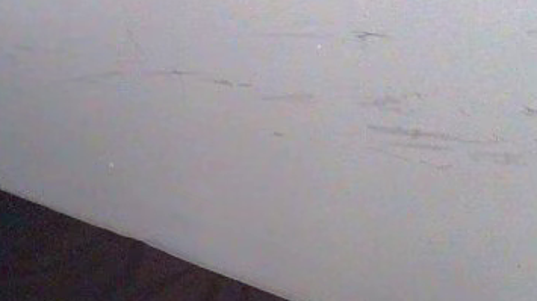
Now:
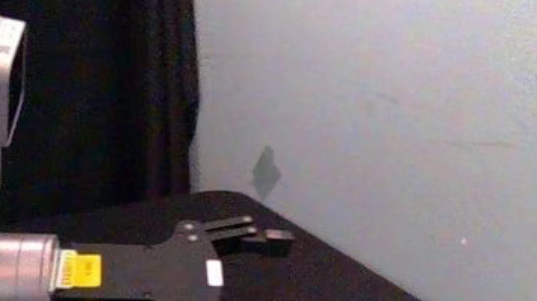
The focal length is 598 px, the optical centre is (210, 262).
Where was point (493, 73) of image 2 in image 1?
[90, 11]
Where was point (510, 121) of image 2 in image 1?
[112, 52]
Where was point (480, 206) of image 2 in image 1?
[113, 131]
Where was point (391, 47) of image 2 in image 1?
out of view
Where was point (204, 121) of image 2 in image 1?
out of view
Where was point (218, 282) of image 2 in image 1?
out of view
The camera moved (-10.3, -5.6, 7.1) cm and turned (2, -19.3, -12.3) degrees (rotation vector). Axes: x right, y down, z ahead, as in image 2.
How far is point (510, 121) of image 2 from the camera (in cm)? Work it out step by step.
Match in image 1: (112, 52)
Lens distortion: small
Without the rotation = (112, 52) rotated by (-2, 19.3, 12.3) degrees = (359, 78)
Disparity in x = 359 − 510 = -151 px
Pixels from centre = 359 − 210 = 149 px
Depth = (focal length × move right − pixels from centre × move ahead) ÷ disparity = (598 × (-10.3) − 149 × 7.1) ÷ (-151) = (-6159.4 − 1057.9) ÷ (-151) = -7217.3 ÷ (-151) = 47.8 cm
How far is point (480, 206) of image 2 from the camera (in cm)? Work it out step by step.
Match in image 1: (113, 131)
Lens distortion: small
Without the rotation = (113, 131) rotated by (-2, 19.3, 12.3) degrees = (343, 156)
Disparity in x = 343 − 480 = -137 px
Pixels from centre = 343 − 210 = 133 px
Depth = (focal length × move right − pixels from centre × move ahead) ÷ disparity = (598 × (-10.3) − 133 × 7.1) ÷ (-137) = (-6159.4 − 944.3) ÷ (-137) = -7103.7 ÷ (-137) = 51.9 cm
